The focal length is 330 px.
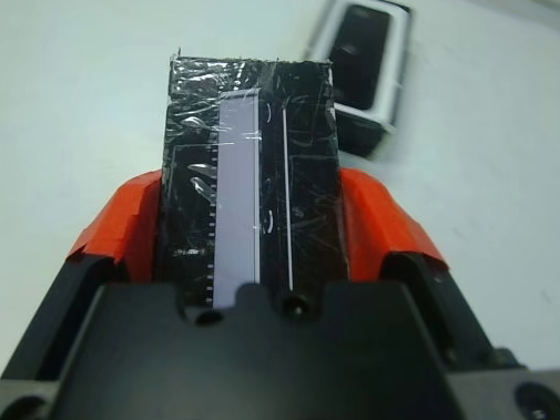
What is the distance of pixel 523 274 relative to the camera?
146 mm

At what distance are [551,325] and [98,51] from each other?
25.6 cm

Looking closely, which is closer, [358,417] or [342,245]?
[358,417]

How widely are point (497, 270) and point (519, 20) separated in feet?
0.699

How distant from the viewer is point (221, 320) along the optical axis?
53 millimetres

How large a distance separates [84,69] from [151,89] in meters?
0.041

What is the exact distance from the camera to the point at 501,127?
0.191 m

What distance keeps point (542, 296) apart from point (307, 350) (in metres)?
0.137

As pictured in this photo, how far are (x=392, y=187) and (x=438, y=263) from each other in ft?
0.285

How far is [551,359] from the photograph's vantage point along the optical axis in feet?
0.422

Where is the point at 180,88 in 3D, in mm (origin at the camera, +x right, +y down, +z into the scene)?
(-37, -45, 121)

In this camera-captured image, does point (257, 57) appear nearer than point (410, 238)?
No

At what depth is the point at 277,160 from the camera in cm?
11.3

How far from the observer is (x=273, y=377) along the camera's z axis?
0.153 feet

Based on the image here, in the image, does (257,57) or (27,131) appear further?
(257,57)

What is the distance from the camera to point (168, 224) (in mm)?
103

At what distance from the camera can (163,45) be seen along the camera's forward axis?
0.196 m

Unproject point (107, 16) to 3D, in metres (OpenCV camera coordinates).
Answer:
(-0.111, -0.125, 0.205)

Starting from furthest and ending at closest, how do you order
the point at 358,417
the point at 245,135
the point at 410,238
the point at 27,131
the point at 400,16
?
the point at 400,16
the point at 27,131
the point at 245,135
the point at 410,238
the point at 358,417

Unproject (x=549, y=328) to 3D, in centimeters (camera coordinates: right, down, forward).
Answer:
(10.3, 4.5, 13.5)

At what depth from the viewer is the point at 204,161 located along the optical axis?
0.111 meters

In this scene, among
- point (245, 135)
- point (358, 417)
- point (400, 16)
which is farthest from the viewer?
point (400, 16)

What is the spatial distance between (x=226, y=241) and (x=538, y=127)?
19.1cm
